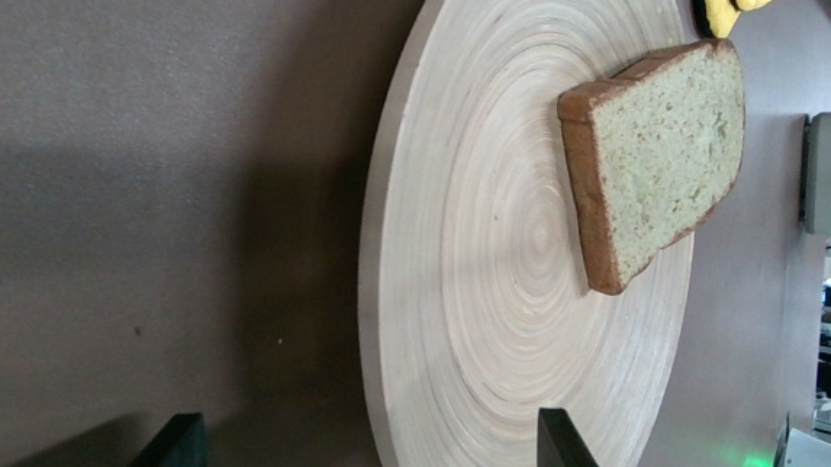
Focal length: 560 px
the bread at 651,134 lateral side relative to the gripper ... Right
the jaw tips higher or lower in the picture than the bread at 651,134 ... Lower
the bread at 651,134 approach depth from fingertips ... 14.6 centimetres
